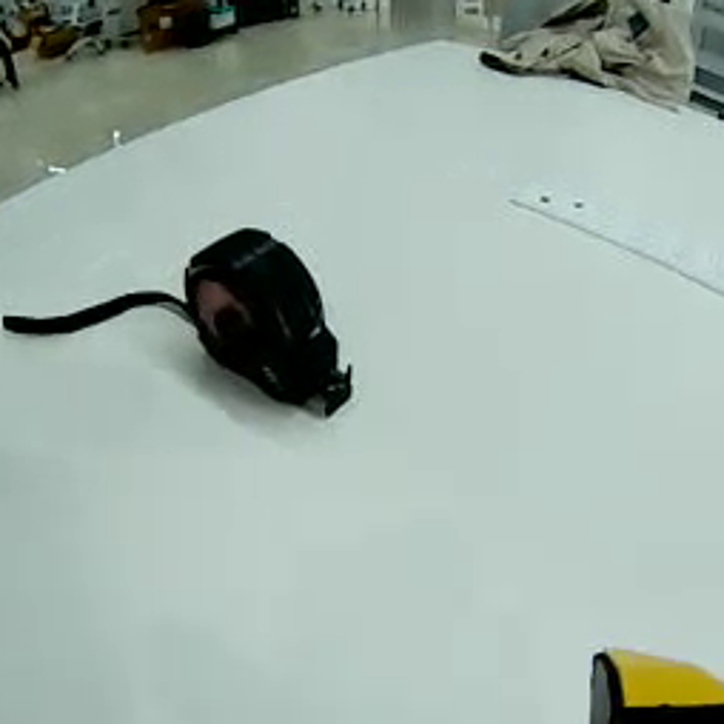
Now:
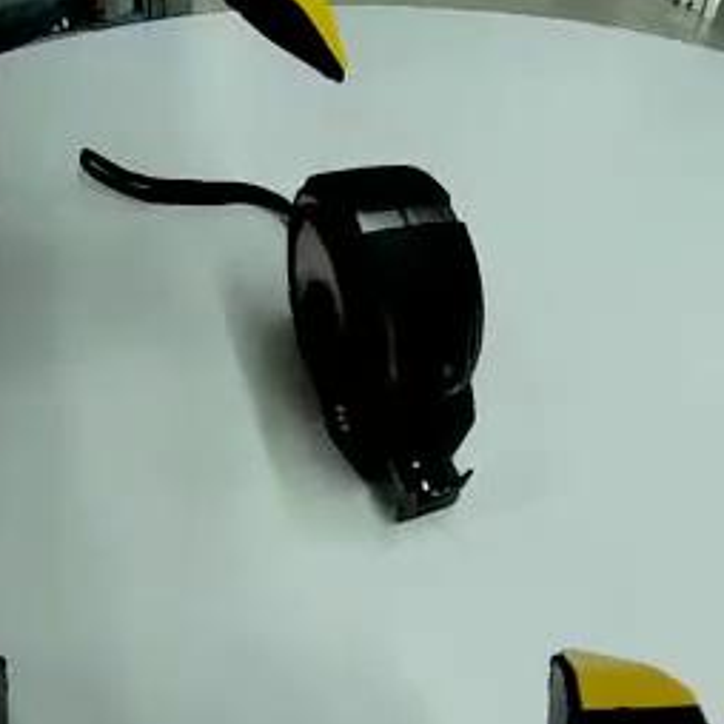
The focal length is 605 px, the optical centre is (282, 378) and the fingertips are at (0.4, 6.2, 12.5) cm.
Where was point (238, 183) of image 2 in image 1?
[123, 296]
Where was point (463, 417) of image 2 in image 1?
[330, 344]
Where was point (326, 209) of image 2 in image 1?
[212, 267]
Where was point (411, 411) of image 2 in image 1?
[301, 356]
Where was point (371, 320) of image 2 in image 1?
[266, 311]
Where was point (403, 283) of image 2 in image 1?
[272, 283]
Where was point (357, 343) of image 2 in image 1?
[261, 324]
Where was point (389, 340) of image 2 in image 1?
[278, 317]
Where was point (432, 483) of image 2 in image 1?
[333, 386]
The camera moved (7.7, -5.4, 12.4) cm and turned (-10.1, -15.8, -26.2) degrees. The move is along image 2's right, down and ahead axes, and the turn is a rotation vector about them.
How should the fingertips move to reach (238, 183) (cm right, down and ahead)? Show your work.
In image 1: (123, 296)
Lens distortion: small
Without the rotation = (123, 296) rotated by (10.1, 15.8, 26.2) degrees = (363, 164)
Shift in x = 363 − 238 = 125 px
Pixels from centre = 363 − 282 = 81 px
Depth = (focal length × move right − pixels from centre × move ahead) / shift = (605 × 7.7 − 81 × 12.4) / 125 = (4658.5 − 1004.4) / 125 = 3654.1 / 125 = 29.2 cm
Right of the camera ≈ -2.2 cm
Down from the camera ≈ -9.8 cm
From the fingertips = (right, down, depth) − fingertips = (-2.2, -9.8, 29.2) − (0.4, 6.2, 12.5) = (-2.6, -16.0, 16.7) cm
If I closed now, would that point be between the fingertips? no
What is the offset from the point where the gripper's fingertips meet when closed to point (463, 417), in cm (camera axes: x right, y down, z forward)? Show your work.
In image 1: (330, 344)
Lens distortion: small
Without the rotation = (330, 344) rotated by (10.1, 15.8, 26.2) degrees = (541, 299)
Shift in y = 299 − 417 = -118 px
Pixels from centre = 299 − 378 = -79 px
Depth = (focal length × move down − pixels from centre × move ahead) / shift = (605 × (-5.4) − (-79) × 12.4) / (-118) = (-3267 − (-979.6)) / (-118) = -2287.4 / (-118) = 19.4 cm
Right of the camera ≈ 6.0 cm
Down from the camera ≈ 1.3 cm
From the fingertips = (right, down, depth) − fingertips = (6.0, 1.3, 19.4) − (0.4, 6.2, 12.5) = (5.6, -4.9, 6.9) cm
If I closed now, would that point be between the fingertips? no
